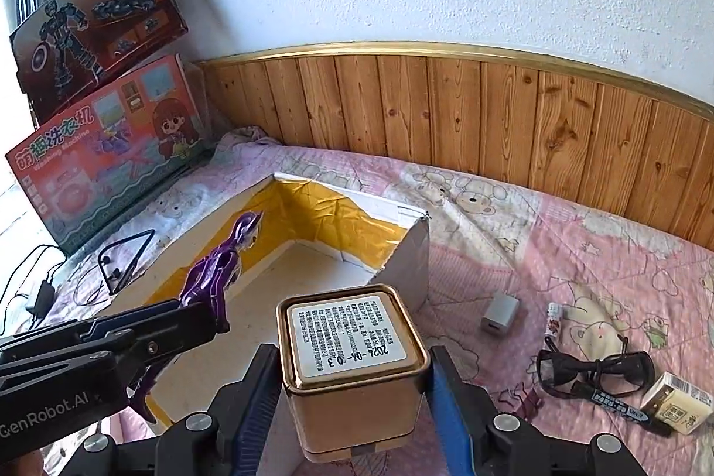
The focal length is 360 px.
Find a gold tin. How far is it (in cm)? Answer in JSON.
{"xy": [353, 353], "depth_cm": 11.2}
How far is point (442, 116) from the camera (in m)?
0.563
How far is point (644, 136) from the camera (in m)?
0.379
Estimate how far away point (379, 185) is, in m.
0.609
